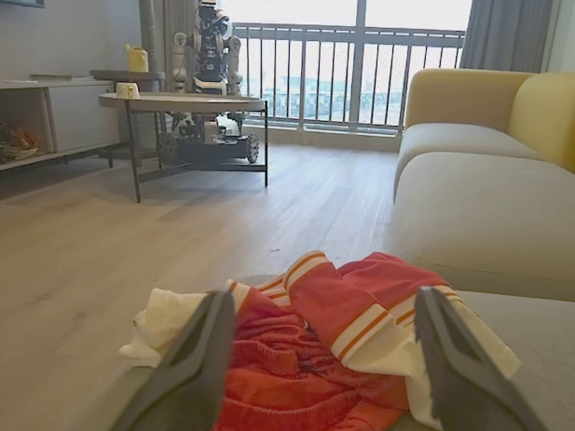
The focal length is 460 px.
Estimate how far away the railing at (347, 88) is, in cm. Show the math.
Actual size ≈ 84.7 cm
Edge pixels: (345, 130), (350, 26)
Size in the image = √((350 − 345)² + (130 − 26)²) = 104 px
Depth = focal length × actual size / size in the image = 460 × 84.7 / 104 = 374.6 cm
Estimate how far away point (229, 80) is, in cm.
285.8
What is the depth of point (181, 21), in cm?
368.4
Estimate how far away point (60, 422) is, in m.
0.836
